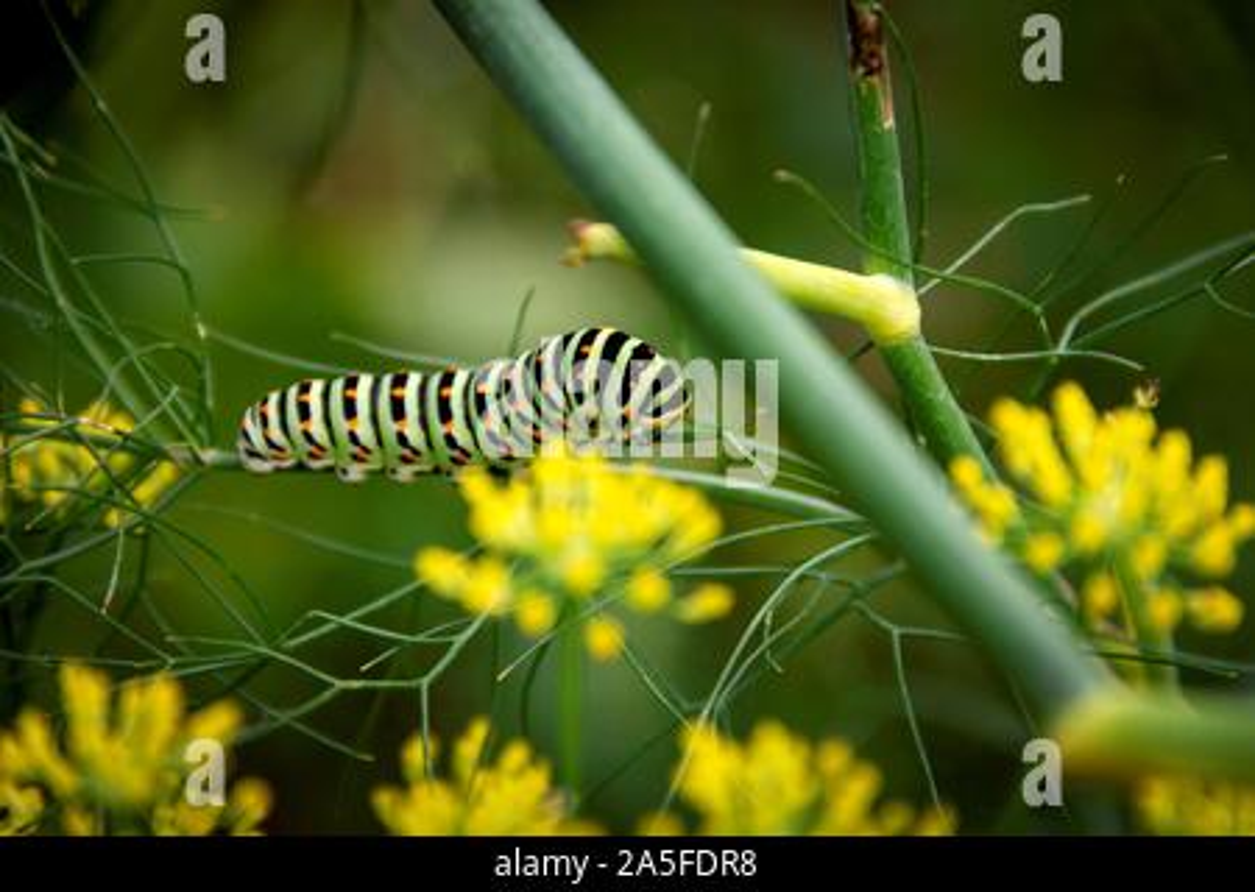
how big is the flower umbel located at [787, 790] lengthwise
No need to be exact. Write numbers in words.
Twenty-five millimetres

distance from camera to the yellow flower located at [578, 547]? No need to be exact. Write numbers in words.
One hundred ninety-three millimetres

